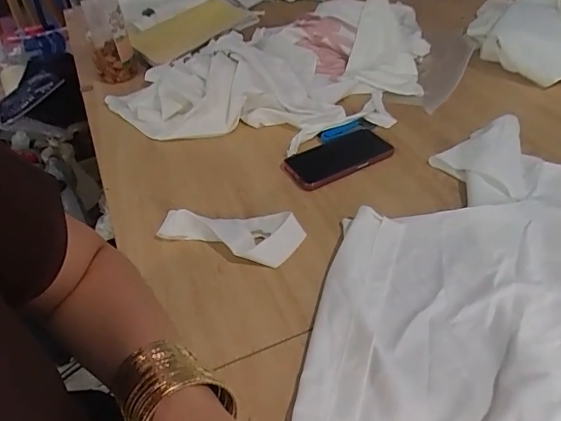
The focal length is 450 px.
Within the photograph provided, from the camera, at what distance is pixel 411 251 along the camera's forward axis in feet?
1.825

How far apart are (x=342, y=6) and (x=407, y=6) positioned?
29.1cm

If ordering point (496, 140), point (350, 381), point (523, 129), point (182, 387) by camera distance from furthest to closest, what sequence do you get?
point (523, 129) > point (496, 140) > point (350, 381) > point (182, 387)

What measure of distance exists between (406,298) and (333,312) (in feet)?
0.281

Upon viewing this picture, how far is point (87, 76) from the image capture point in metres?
0.931

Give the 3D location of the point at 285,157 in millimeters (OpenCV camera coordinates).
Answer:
(7, -84, 715)

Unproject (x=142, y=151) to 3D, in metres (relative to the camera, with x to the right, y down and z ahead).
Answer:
(-0.238, -0.101, 0.775)

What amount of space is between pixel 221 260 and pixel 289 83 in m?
0.379

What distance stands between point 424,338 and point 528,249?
0.587ft

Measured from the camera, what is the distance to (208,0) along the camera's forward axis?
1142mm

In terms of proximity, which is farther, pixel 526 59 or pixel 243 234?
pixel 526 59

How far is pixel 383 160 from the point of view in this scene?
689 mm

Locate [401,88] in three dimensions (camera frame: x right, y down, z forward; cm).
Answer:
(22.2, -22.4, 82.9)

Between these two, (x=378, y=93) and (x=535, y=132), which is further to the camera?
(x=378, y=93)

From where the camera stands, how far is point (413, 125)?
77.1 centimetres

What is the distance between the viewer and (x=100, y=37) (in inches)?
36.04

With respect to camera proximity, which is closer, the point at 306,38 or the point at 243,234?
the point at 243,234

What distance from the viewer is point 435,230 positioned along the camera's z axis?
1.872 ft

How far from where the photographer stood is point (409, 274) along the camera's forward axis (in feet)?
1.751

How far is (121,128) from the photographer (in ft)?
2.697

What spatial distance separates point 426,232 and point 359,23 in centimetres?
49.7

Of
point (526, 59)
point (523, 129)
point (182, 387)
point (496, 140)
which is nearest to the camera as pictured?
point (182, 387)

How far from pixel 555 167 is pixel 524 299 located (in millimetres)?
236
